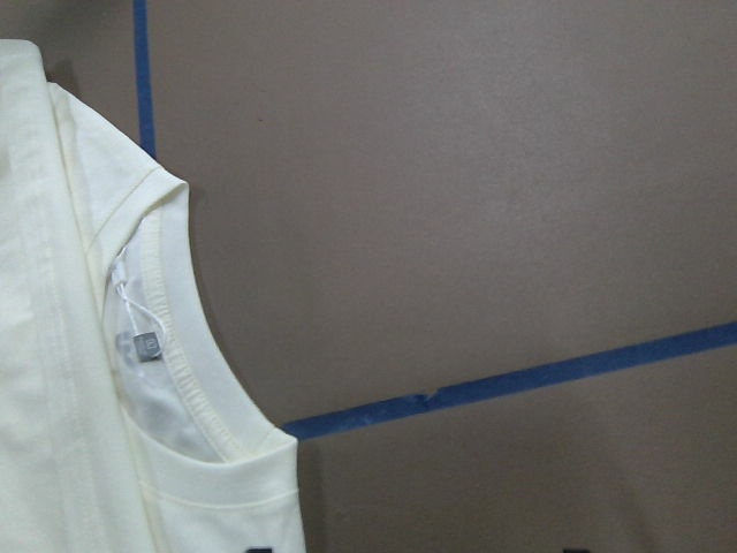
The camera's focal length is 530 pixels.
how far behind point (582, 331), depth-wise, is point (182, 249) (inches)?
2.0 inches
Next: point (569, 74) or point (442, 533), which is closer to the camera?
Point (442, 533)
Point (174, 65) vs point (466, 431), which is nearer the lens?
Point (466, 431)
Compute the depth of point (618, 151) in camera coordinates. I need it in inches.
11.0 inches
